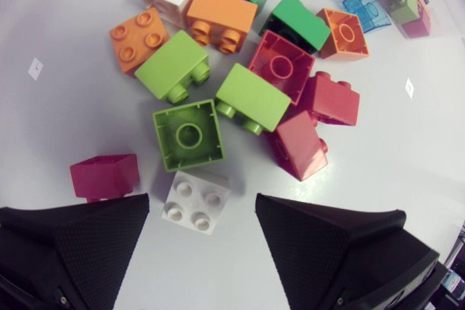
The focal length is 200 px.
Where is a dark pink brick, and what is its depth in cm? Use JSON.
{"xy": [103, 175], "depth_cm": 9.3}
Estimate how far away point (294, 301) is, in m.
0.06
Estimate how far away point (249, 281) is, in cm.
13.7
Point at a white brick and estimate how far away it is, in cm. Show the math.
Location: (194, 201)
Opposite edges: (170, 190), (223, 209)
Size in the image = sqrt((223 - 170)**2 + (209 - 190)**2) = 56 px
Physical size ~ 3.1 cm
Depth = focal length * physical size / size in the image = 200 * 3.1 / 56 = 11.1 cm
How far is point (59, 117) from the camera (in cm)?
12.1
